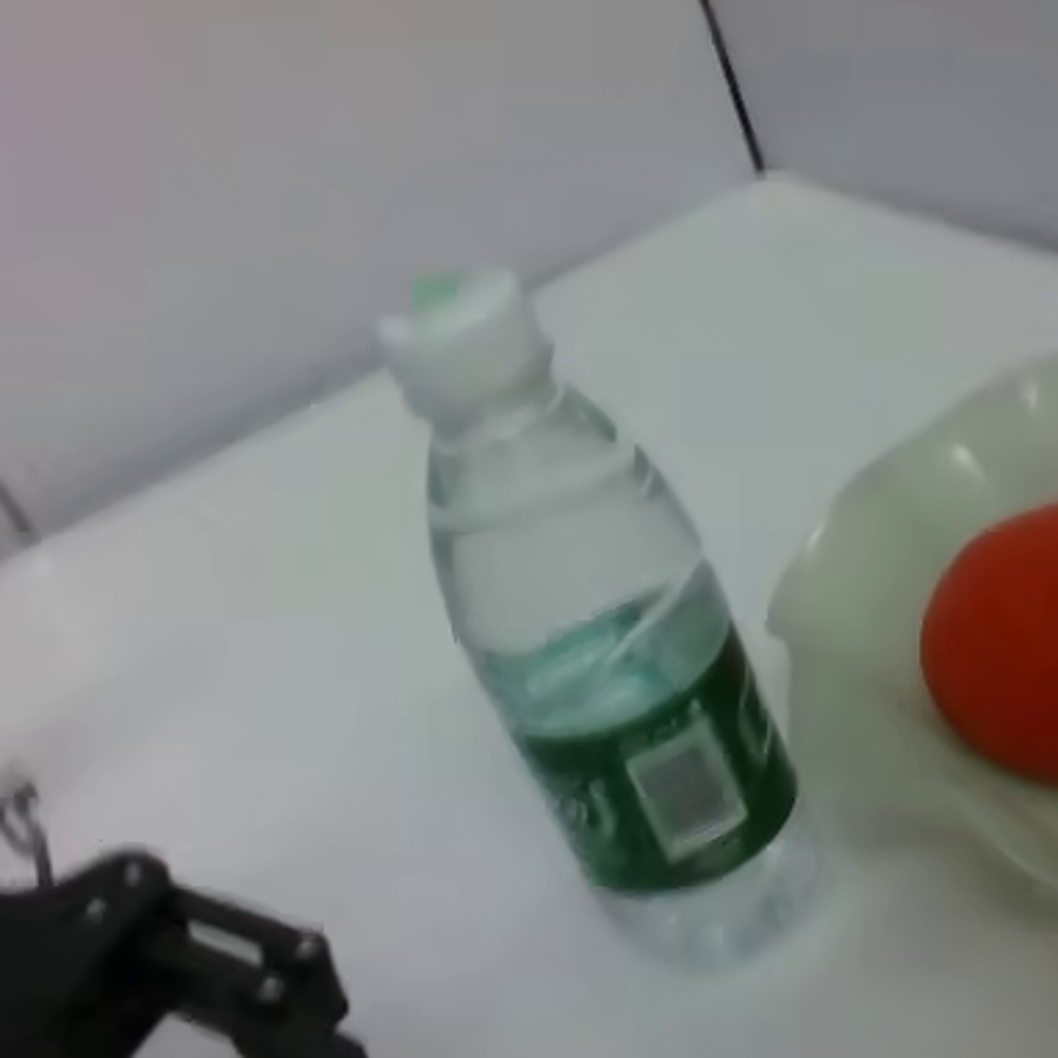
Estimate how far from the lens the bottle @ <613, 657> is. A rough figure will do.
Its depth is about 36 centimetres.
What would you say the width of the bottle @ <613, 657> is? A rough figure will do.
roughly 6 centimetres
